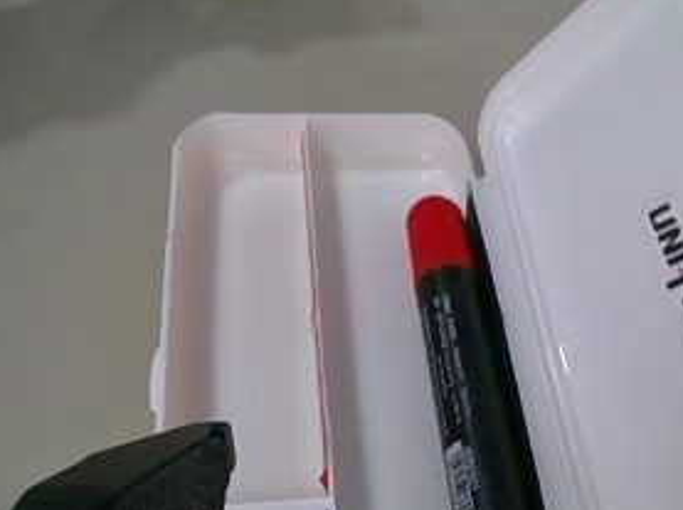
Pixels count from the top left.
What's nearer the camera in this picture, the spot at x=676, y=269 or the spot at x=25, y=378? Return JSON.
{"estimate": "spot at x=676, y=269"}
Camera distance of the spot at x=607, y=232 (m)? Return JSON.
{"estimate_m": 0.244}
Which has more distance from the camera: the spot at x=334, y=232 or the red marker at x=469, y=407? Return JSON.
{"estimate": "spot at x=334, y=232"}
Which of the spot at x=511, y=321 and the spot at x=33, y=55 is the camera farther from? Return JSON.
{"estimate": "spot at x=33, y=55"}
